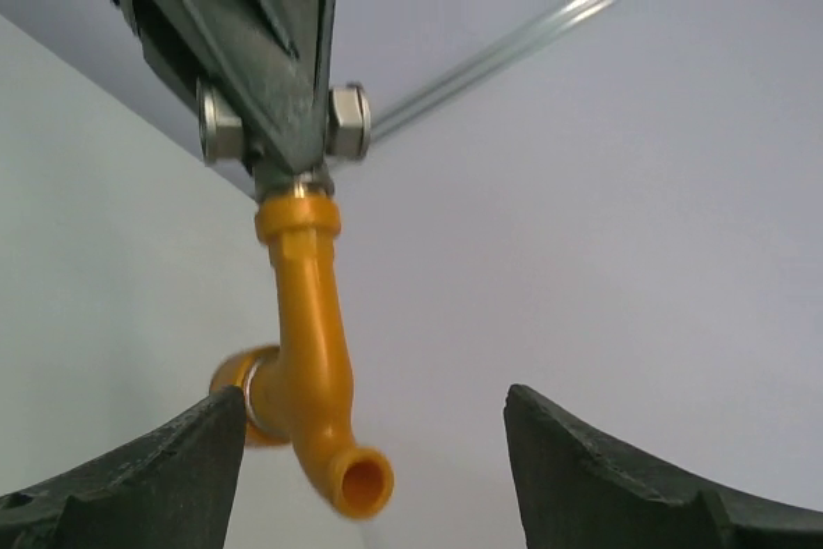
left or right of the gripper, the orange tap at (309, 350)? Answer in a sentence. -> Relative to the end effector, the orange tap at (309, 350) falls on the left.
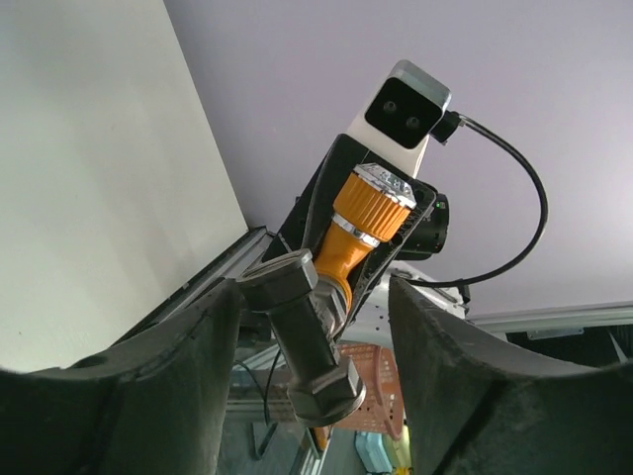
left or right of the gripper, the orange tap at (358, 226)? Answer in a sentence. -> Relative to the end effector, the orange tap at (358, 226) falls on the right.
